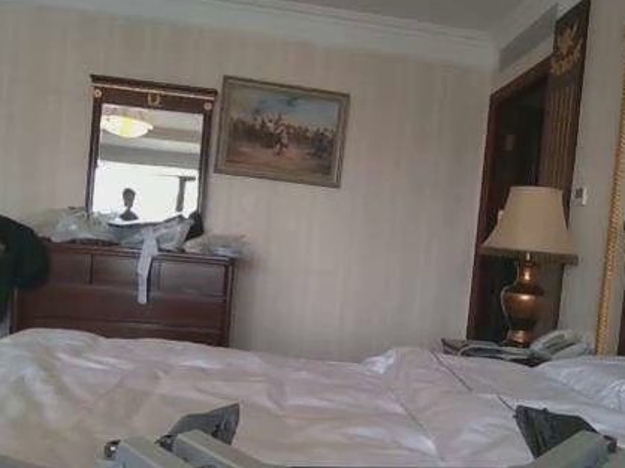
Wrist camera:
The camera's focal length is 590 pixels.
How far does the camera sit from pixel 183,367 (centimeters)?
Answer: roughly 153.8 centimeters
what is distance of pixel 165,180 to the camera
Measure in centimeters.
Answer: roughly 374.6 centimeters
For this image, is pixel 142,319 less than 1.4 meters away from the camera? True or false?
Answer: false
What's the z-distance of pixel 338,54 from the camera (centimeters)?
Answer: roughly 392.3 centimeters
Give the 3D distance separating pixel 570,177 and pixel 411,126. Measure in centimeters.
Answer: roughly 136.7 centimeters
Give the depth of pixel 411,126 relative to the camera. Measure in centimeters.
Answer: roughly 395.0 centimeters
